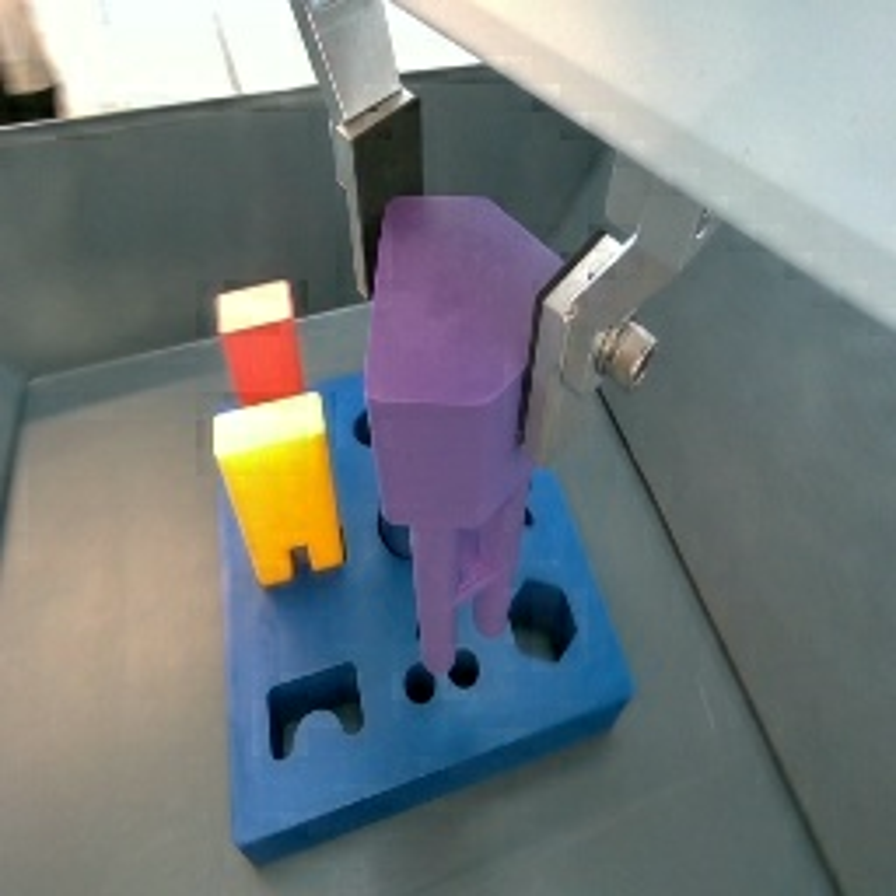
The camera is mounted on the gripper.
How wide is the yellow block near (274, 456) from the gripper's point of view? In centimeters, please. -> 5 cm
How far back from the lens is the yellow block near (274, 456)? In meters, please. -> 0.27 m
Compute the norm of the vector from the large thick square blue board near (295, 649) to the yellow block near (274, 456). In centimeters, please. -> 10 cm
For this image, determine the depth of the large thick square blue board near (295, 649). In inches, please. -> 13 in
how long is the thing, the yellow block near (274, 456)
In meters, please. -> 0.07 m
